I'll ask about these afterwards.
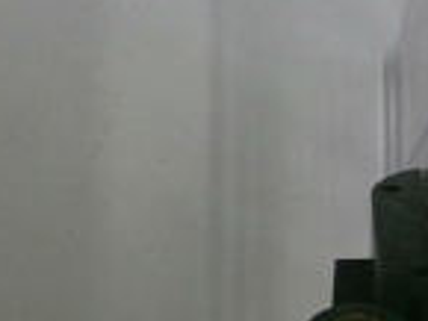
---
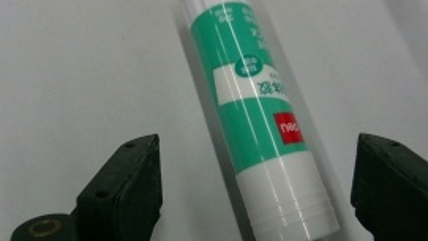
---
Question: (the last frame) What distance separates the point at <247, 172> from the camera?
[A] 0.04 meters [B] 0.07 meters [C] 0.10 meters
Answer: [C]

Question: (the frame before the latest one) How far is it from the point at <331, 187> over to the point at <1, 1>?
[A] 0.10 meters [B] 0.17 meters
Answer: [A]

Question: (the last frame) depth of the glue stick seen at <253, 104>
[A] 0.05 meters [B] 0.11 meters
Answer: [B]

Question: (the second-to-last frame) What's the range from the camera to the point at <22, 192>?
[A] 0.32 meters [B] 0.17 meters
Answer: [B]

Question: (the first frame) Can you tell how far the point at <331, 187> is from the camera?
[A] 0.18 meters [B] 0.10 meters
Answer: [A]

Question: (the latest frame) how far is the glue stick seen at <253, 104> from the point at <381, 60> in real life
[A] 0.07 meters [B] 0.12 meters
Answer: [A]

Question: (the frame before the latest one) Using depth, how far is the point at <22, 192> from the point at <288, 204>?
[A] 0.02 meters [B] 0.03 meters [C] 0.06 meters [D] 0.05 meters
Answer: [C]

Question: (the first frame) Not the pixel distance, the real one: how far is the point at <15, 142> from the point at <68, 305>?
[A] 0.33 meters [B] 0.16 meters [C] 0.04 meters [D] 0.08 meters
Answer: [C]

